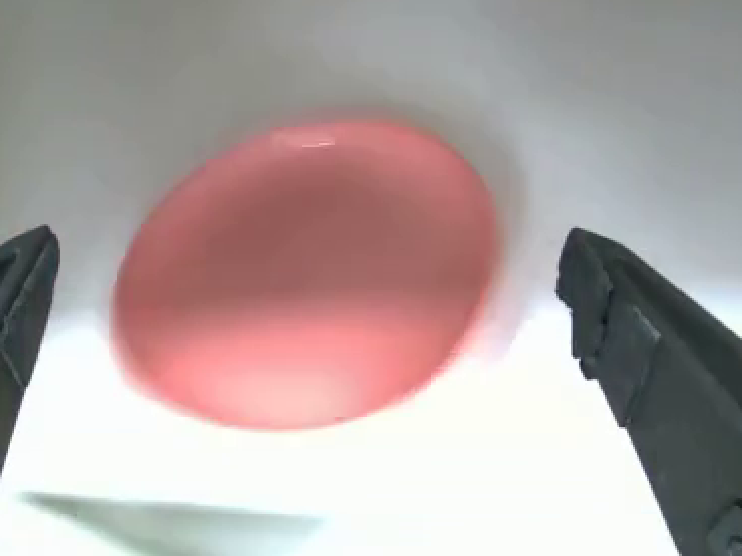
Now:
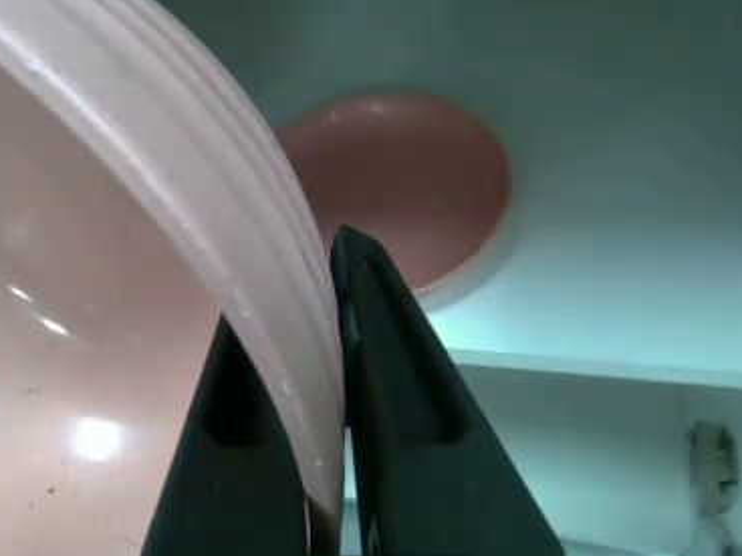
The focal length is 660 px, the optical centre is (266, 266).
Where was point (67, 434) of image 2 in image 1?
out of view
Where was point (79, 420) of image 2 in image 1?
out of view
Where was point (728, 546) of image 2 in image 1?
out of view
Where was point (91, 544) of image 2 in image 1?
out of view
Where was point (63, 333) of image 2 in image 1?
out of view
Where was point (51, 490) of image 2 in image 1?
out of view
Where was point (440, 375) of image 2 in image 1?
on the gripper
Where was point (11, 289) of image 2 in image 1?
out of view
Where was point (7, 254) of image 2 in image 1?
out of view
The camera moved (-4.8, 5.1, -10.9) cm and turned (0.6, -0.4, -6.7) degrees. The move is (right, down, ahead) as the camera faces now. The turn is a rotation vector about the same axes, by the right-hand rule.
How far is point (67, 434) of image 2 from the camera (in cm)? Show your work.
Same point in image 1: out of view, so can't triangulate
Depth by eye ≈ 14.9 cm
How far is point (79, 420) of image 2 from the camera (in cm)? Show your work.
Same point in image 1: out of view, so can't triangulate
Depth by eye ≈ 14.9 cm
